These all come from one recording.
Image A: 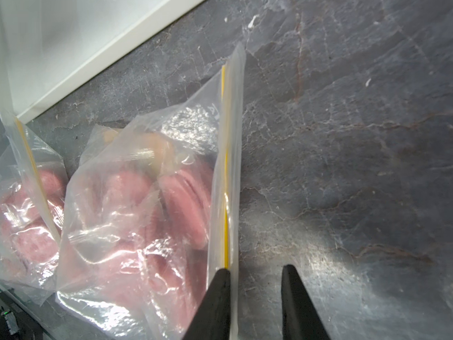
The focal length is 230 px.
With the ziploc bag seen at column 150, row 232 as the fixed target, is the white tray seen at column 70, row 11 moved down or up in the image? down
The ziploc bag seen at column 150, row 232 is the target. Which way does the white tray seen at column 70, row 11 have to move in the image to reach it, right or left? right
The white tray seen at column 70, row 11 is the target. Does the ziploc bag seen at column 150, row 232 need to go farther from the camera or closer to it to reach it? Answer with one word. farther
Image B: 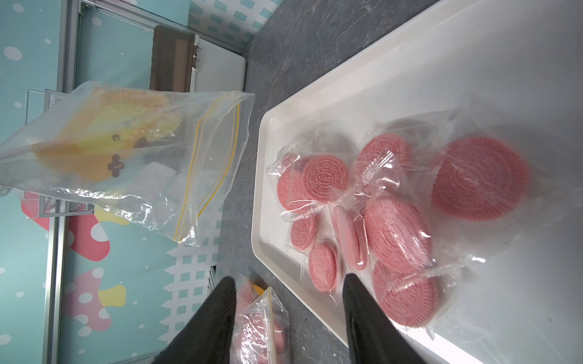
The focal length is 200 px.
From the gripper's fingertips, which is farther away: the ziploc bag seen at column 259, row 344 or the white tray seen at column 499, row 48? the ziploc bag
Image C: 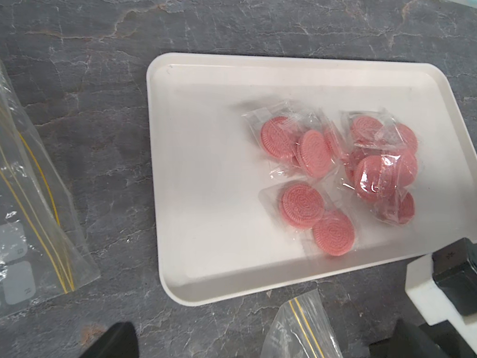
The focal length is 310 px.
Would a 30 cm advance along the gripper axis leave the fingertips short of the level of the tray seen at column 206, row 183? nope
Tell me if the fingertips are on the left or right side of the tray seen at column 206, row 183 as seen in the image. right
